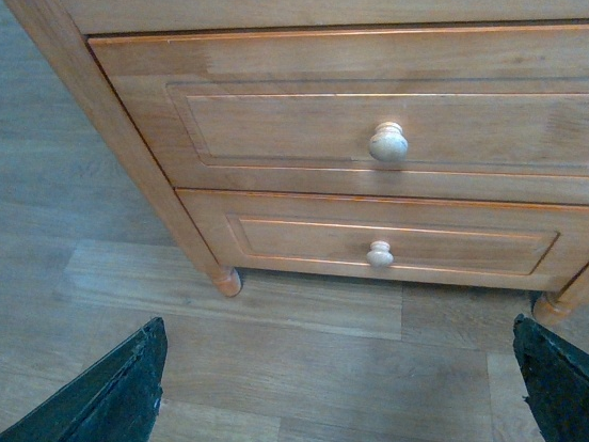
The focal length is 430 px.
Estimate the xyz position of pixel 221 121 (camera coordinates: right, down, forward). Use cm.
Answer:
(-5.1, -7.0, 30.2)

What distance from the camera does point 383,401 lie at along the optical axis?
49.4 centimetres

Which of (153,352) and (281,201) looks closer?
(153,352)

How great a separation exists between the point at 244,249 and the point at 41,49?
25.8cm

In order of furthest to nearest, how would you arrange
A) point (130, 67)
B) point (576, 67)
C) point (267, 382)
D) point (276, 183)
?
point (267, 382), point (276, 183), point (130, 67), point (576, 67)

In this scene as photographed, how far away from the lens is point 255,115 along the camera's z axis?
29.2cm

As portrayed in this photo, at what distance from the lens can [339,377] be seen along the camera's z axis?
518 millimetres

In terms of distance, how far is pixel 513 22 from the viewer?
0.21 metres

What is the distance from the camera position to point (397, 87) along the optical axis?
0.832 feet

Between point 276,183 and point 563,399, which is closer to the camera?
point 563,399

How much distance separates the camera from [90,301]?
63.5cm

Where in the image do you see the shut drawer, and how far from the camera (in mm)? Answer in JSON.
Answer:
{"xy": [277, 127], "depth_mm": 297}

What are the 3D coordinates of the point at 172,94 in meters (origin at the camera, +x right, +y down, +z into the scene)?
(-0.082, -0.085, 0.289)

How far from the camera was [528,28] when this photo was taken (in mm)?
213

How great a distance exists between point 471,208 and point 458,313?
24.8 cm

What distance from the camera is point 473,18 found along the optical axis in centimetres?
21.2

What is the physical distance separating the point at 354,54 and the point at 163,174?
0.20m

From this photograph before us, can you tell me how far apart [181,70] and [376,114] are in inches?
4.97
